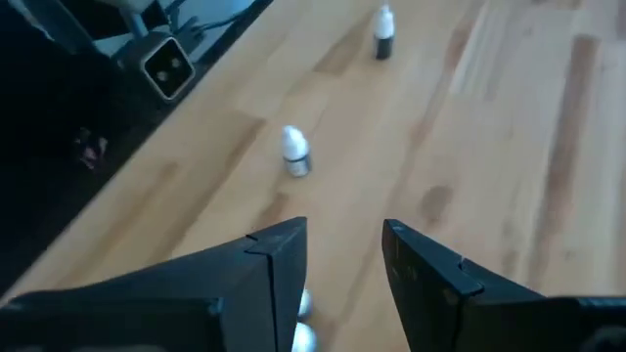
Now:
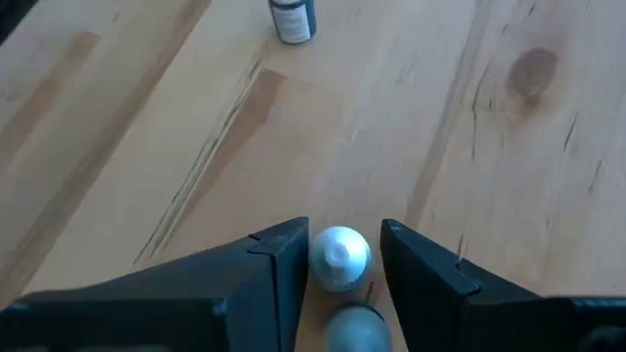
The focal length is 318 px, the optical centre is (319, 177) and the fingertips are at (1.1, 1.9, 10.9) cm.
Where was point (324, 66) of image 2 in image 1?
[314, 191]
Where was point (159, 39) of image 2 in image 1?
[215, 170]
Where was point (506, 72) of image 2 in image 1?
[419, 200]
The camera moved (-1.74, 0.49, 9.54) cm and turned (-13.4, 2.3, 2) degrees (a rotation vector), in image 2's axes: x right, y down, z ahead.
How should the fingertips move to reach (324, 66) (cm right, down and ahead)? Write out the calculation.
In image 1: (314, 191)
Lens distortion: small
Without the rotation = (314, 191) rotated by (13.4, -2.3, -2) degrees = (300, 116)
Parallax in y = 116 - 66 = 50 px
Pixels from centre = 116 - 177 = -61 px
Depth = (focal length * move down - pixels from centre * move ahead) / parallax = (318 * 0.49 - (-61) * 9.54) / 50 = (155.82 - (-581.94)) / 50 = 737.76 / 50 = 14.8 cm
Right of the camera = (x - centre x) * depth / focal length = (324 - 319) * 14.8 / 318 = 0.2 cm
Down from the camera = (y - centre y) * depth / focal length = (66 - 177) * 14.8 / 318 = -5.2 cm
From the fingertips = (right, down, depth) - fingertips = (0.2, -5.2, 14.8) - (1.1, 1.9, 10.9) = (-0.9, -7.1, 3.9) cm
Between the fingers? no
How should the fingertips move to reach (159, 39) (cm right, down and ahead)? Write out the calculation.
In image 1: (215, 170)
Lens distortion: small
Without the rotation = (215, 170) rotated by (13.4, -2.3, -2) degrees = (195, 97)
Parallax in y = 97 - 39 = 58 px
Pixels from centre = 97 - 177 = -80 px
Depth = (focal length * move down - pixels from centre * move ahead) / parallax = (318 * 0.49 - (-80) * 9.54) / 58 = (155.82 - (-763.2)) / 58 = 919.02 / 58 = 15.8 cm
Right of the camera = (x - centre x) * depth / focal length = (159 - 319) * 15.8 / 318 = -7.9 cm
Down from the camera = (y - centre y) * depth / focal length = (39 - 177) * 15.8 / 318 = -6.9 cm
From the fingertips = (right, down, depth) - fingertips = (-7.9, -6.9, 15.8) - (1.1, 1.9, 10.9) = (-9.0, -8.8, 4.9) cm
Between the fingers? no
